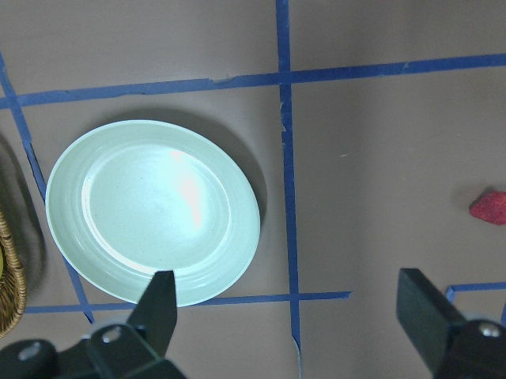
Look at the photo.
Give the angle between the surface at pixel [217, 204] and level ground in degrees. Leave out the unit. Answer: 7
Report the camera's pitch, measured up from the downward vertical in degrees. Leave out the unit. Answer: 25
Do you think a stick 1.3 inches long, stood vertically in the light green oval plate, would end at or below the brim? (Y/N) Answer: N
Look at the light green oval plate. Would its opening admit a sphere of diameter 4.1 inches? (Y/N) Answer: Y
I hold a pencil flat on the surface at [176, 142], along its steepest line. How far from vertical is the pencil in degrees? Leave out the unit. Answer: 63
